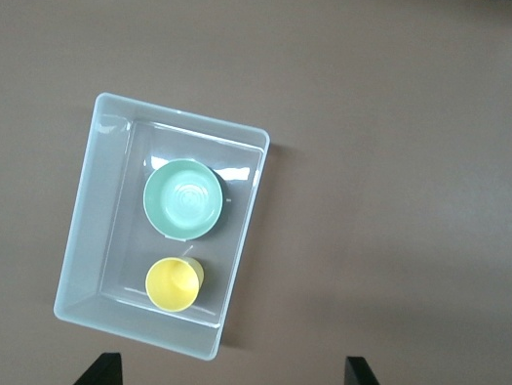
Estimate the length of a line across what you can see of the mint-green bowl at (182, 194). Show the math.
Actual size ≈ 12.4 cm
Edge pixels: (183, 159), (183, 239)
Apparent size = 239 − 159 = 80 px
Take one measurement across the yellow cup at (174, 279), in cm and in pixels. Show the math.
Actual size ≈ 7.6 cm
Edge pixels: (174, 257), (174, 311)
Apparent size = 311 − 257 = 54 px
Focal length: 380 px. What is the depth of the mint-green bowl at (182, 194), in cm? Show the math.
Depth = focal length × actual size ÷ apparent size = 380 × 12.4 ÷ 80 = 58.9 cm
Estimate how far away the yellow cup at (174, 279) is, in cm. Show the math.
Depth = focal length × actual size ÷ apparent size = 380 × 7.6 ÷ 54 = 53.5 cm
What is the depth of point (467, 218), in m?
0.578
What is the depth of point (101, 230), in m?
0.603
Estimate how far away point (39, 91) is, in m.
0.615
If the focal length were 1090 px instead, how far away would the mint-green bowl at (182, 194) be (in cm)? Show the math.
Depth = focal length × actual size ÷ apparent size = 1090 × 12.4 ÷ 80 = 168.9 cm
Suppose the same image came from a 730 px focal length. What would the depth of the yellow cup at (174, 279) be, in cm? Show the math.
Depth = focal length × actual size ÷ apparent size = 730 × 7.6 ÷ 54 = 102.7 cm
